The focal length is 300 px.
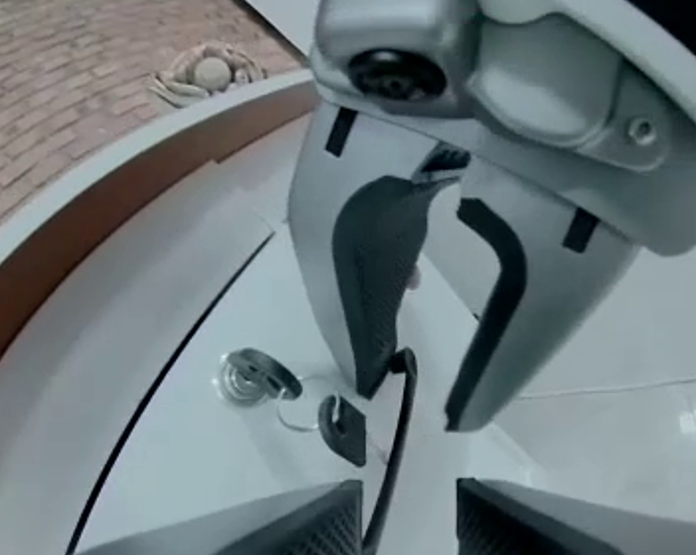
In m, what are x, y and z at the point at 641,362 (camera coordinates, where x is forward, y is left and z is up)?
(0.487, -0.691, -0.172)

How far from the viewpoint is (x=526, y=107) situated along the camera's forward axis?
0.06 m

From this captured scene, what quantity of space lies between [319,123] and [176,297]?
5.79 inches

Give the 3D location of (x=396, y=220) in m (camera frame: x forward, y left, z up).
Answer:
(0.134, -0.021, 0.026)

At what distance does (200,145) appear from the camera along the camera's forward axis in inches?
8.76

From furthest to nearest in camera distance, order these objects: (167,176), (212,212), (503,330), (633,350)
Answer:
(633,350) → (212,212) → (167,176) → (503,330)

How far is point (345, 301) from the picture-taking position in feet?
0.43

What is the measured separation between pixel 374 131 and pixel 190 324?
0.17 m

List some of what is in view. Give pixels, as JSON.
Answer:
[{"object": "lock", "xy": [248, 374]}, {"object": "key", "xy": [341, 425]}]

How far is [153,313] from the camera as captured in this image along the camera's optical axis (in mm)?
179

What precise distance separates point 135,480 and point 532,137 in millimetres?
233

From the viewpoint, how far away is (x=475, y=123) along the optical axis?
3.25 inches

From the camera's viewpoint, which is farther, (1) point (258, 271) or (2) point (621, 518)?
(1) point (258, 271)

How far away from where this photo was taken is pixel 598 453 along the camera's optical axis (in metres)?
0.47

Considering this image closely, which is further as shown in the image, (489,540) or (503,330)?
(503,330)

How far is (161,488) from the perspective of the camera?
0.14 metres

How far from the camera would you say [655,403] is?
420mm

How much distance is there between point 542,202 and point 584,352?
2.500 ft
